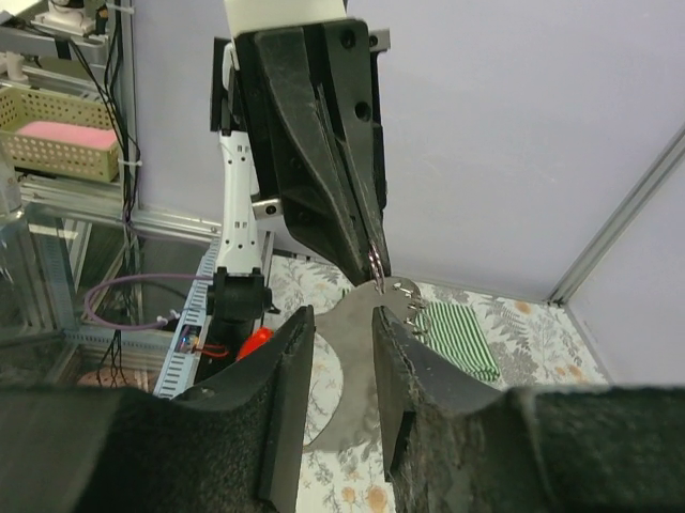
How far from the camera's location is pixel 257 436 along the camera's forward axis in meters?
0.06

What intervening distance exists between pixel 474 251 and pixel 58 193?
89.1cm

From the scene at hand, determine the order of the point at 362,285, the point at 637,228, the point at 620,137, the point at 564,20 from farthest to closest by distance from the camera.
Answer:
the point at 637,228, the point at 620,137, the point at 564,20, the point at 362,285

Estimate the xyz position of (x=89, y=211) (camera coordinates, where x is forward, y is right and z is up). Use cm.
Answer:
(81.7, -50.5, 9.9)

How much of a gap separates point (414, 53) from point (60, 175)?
75.6 centimetres

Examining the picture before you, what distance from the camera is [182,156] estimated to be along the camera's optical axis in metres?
0.80

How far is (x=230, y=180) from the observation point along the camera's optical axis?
1.837ft

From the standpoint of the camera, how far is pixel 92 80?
2.247 ft

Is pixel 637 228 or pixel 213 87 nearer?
pixel 213 87

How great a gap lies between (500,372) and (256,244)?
49.3 centimetres

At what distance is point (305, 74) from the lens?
0.601ft

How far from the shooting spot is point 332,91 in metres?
0.19

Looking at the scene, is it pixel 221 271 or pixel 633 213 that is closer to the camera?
pixel 221 271

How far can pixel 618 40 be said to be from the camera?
69.2 centimetres

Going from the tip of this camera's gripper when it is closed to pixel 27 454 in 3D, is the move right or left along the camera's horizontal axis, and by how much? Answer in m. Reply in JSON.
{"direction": "left", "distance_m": 0.023}

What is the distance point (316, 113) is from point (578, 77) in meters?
0.73

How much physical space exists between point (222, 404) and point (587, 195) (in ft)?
3.23

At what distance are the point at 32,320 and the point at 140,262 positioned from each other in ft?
1.05

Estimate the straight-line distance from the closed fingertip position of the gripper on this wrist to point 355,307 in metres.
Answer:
0.02

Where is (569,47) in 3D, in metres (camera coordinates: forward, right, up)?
(0.697, 0.377, 0.361)

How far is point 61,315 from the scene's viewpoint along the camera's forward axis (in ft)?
3.32

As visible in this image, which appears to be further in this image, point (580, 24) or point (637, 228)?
point (637, 228)

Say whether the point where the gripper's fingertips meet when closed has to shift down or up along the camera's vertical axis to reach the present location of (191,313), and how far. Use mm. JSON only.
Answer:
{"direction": "down", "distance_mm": 68}

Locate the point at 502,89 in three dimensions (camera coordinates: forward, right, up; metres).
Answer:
(0.738, 0.277, 0.306)

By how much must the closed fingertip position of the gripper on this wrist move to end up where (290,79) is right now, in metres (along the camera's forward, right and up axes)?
(0.032, -0.024, 0.098)

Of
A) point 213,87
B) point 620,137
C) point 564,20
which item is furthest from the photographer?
point 620,137

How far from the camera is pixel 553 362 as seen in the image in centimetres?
84.4
